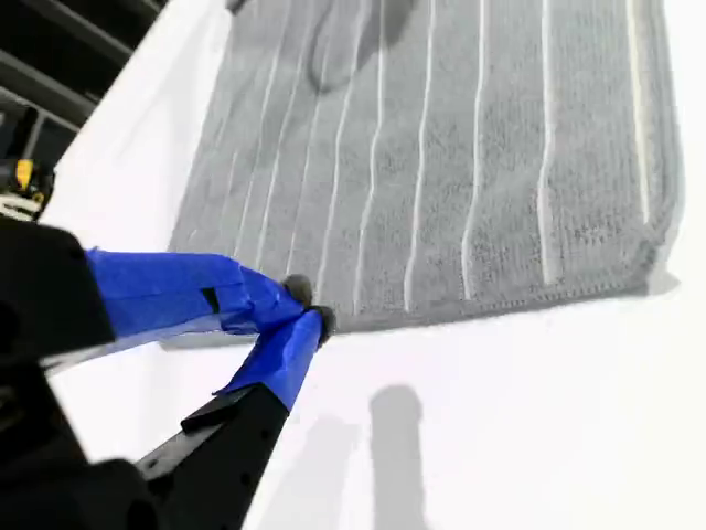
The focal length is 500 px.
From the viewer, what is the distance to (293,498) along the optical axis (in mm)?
176

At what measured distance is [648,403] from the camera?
116mm

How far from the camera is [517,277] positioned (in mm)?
143

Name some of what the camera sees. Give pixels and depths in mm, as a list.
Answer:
- towel (441, 166): 179 mm

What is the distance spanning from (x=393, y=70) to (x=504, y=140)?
8.2 centimetres

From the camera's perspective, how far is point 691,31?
5.50 inches

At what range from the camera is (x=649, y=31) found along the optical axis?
14.5 centimetres

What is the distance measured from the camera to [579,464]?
0.120m

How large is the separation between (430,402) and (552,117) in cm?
9.4

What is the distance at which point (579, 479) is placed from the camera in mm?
118

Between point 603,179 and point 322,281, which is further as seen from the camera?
point 322,281

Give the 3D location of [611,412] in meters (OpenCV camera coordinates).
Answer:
(0.061, 0.035, 0.119)

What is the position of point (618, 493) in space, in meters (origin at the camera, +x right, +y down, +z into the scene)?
(0.059, 0.052, 0.113)

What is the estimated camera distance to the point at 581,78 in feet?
0.499

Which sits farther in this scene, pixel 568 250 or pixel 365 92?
pixel 365 92

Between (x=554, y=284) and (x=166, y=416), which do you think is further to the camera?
(x=166, y=416)

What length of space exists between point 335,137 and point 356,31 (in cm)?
6.3
